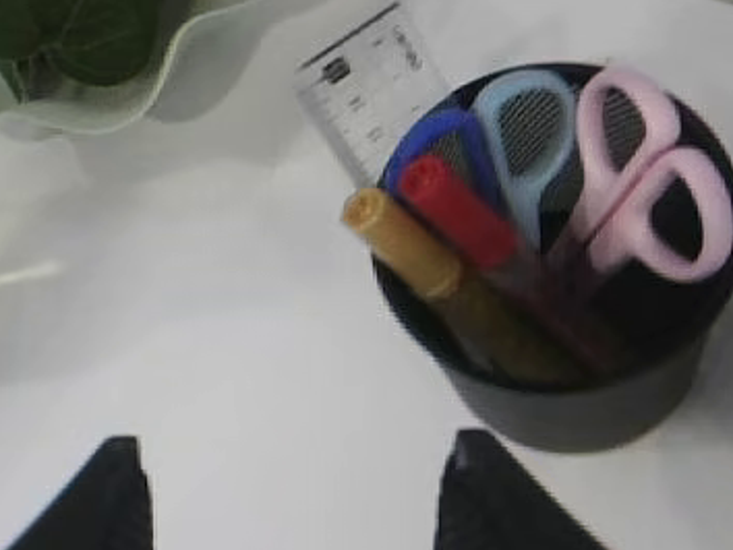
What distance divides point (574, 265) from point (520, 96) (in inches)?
2.09

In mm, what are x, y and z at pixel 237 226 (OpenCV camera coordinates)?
(-47, -18, 367)

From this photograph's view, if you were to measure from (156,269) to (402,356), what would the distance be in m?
0.099

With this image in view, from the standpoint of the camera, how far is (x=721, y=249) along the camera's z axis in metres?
0.221

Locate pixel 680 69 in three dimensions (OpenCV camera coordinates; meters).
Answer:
(0.104, -0.069, 0.347)

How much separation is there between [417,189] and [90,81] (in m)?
0.196

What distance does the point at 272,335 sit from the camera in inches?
13.81

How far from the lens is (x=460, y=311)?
243 mm

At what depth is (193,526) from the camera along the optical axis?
0.337 meters

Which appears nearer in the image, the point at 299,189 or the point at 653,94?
the point at 653,94

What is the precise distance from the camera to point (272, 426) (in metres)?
0.341

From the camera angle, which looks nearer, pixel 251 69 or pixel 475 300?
pixel 475 300

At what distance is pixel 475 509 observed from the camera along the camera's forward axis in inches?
3.94

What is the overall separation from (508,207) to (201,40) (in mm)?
189

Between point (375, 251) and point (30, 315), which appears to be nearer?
point (375, 251)

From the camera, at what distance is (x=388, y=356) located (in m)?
0.339

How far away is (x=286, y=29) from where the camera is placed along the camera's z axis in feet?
1.279

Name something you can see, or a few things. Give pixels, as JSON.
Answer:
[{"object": "clear ruler", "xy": [367, 81]}]
